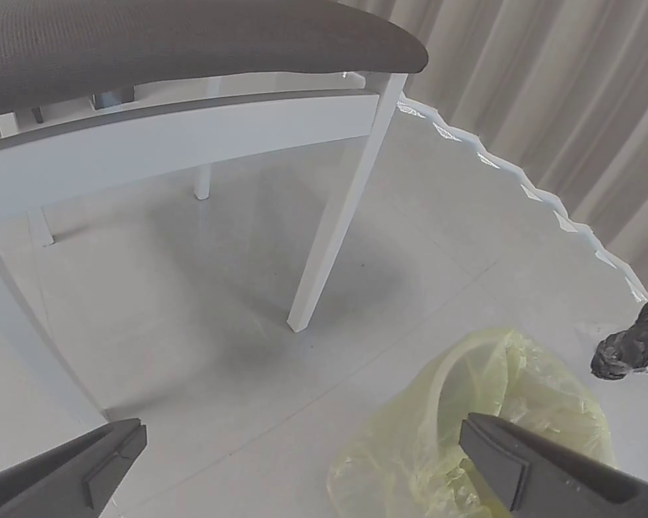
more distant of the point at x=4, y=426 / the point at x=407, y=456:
the point at x=4, y=426
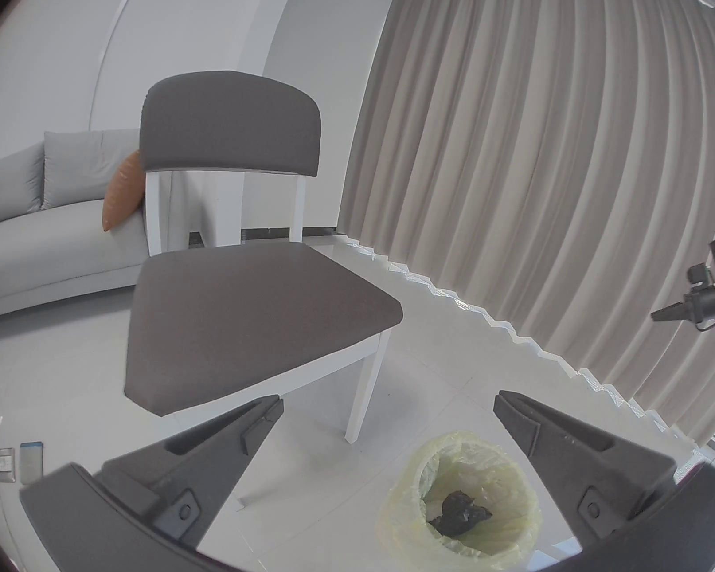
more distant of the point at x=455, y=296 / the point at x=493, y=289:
the point at x=455, y=296
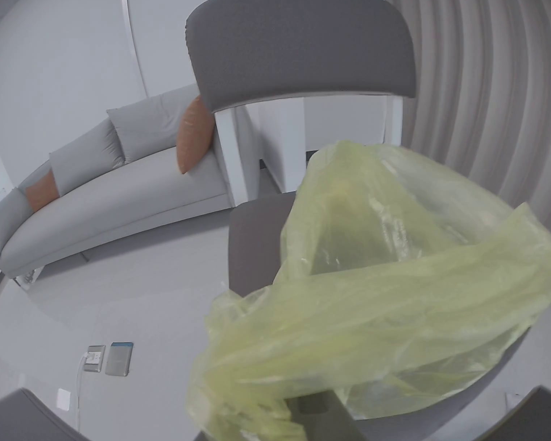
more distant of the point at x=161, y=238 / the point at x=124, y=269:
the point at x=161, y=238
